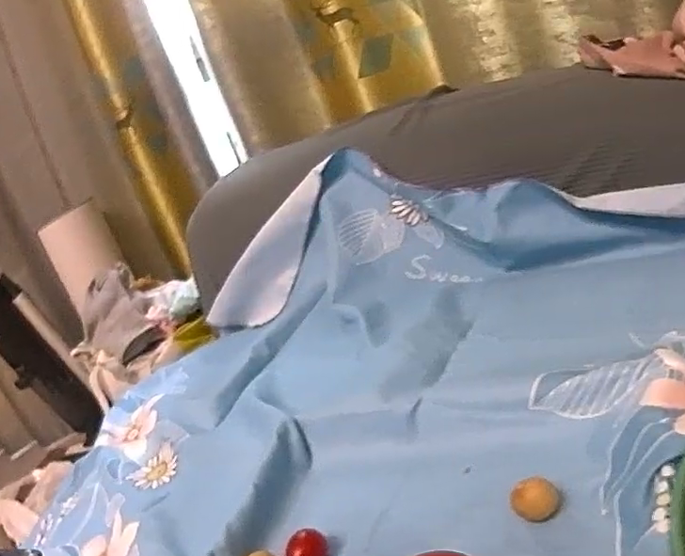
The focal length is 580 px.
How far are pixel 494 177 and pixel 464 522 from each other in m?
0.416

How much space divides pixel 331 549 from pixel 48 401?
1358mm

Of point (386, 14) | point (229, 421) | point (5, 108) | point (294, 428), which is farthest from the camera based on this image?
point (5, 108)

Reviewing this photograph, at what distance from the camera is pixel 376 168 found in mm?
666

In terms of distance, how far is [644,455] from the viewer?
270 millimetres

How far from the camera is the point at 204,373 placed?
673 millimetres

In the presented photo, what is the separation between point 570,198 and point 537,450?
0.329 meters

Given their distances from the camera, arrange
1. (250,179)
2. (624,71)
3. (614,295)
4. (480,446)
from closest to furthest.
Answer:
(480,446)
(614,295)
(624,71)
(250,179)

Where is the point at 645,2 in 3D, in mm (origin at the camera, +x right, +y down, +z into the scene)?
(489, -525, 846)

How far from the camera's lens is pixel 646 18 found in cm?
85.8

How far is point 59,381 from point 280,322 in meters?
1.044

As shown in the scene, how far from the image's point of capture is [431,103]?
0.735 m

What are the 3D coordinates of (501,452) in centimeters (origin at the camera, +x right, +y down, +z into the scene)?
(10.5, 11.4, 35.9)

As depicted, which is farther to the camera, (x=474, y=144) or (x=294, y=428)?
(x=474, y=144)

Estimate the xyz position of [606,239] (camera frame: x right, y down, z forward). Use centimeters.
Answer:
(27.6, -5.2, 57.6)

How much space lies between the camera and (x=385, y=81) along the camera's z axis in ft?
3.565

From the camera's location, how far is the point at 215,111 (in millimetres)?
1206

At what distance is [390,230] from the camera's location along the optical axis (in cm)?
69.0

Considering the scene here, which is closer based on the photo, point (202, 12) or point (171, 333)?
point (171, 333)

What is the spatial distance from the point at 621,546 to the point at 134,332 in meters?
0.762

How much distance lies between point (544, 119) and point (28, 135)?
1.296m

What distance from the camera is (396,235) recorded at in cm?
68.8

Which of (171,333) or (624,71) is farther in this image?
(171,333)
